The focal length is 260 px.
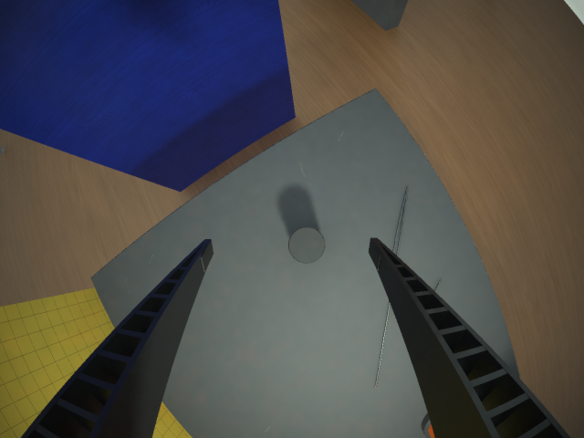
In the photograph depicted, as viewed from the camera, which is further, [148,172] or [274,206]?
[148,172]

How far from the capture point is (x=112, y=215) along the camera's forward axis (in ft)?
3.973

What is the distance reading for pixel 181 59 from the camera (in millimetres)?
498

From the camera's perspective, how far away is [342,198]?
375 mm

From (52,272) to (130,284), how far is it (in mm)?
1632

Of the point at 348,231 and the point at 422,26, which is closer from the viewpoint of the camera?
the point at 348,231

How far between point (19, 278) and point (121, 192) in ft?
4.888

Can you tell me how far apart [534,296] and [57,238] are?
302.1 centimetres

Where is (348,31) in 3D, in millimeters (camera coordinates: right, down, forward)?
(317, -1060, 1181)

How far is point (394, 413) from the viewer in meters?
0.345

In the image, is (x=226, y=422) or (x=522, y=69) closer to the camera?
(x=226, y=422)

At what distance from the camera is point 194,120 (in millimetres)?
762

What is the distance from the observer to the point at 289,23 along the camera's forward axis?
121.0 centimetres

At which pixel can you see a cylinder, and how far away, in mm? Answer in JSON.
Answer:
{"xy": [307, 245], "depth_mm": 302}

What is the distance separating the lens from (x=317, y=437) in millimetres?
351

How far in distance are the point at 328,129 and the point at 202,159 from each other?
0.785m

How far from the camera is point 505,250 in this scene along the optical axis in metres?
1.047

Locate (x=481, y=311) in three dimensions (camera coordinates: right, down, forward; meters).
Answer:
(0.326, 0.160, 0.346)
